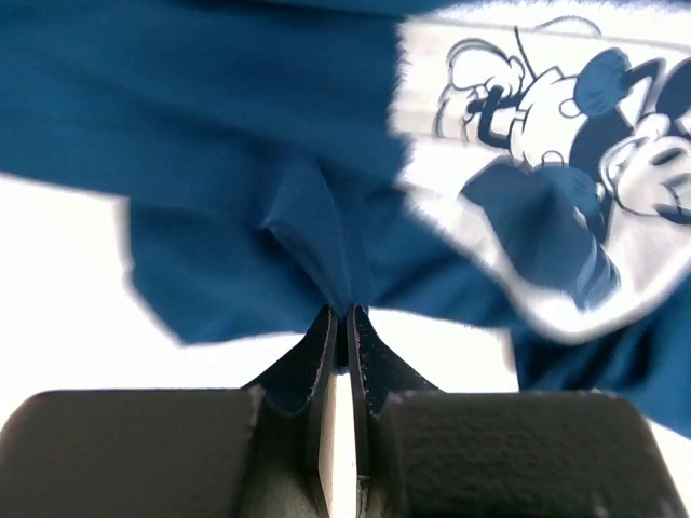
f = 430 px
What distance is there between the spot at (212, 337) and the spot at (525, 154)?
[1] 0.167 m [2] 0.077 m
1
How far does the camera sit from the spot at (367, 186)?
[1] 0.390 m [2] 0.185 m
2
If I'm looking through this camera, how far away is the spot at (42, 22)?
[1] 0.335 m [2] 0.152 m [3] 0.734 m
2
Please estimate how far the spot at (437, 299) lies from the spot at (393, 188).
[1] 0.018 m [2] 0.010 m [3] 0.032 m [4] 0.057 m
4
